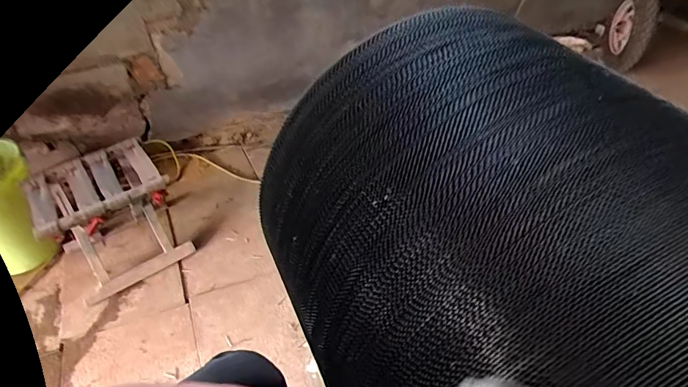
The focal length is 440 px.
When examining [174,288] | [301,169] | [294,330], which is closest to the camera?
[301,169]

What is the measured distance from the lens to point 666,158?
15.19 inches

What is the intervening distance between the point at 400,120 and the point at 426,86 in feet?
0.182

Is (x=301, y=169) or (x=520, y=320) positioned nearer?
(x=520, y=320)

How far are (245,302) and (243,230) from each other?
23.8 cm

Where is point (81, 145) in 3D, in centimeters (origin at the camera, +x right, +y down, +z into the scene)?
(-81.5, -14.9, 138.1)

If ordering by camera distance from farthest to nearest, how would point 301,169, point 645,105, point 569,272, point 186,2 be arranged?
point 186,2 → point 301,169 → point 645,105 → point 569,272

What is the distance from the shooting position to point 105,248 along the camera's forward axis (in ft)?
4.081

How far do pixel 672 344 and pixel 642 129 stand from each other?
208 mm

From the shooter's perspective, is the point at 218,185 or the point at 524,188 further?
the point at 218,185

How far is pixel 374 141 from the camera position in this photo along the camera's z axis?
51.5 cm

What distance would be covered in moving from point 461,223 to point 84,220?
0.919 meters

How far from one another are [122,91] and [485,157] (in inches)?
54.79

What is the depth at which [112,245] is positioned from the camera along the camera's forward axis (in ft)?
4.113

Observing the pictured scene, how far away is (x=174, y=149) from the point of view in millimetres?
1606

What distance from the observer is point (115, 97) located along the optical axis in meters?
1.472

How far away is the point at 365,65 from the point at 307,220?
0.217 m

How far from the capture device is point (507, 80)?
501mm

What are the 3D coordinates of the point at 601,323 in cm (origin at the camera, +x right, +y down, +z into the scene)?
(18.8, 9.5, 32.5)

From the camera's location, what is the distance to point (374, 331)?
450mm

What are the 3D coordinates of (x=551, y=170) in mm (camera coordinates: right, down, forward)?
(190, -21, 405)

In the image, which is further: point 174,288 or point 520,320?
point 174,288

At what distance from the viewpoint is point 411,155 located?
0.477 metres
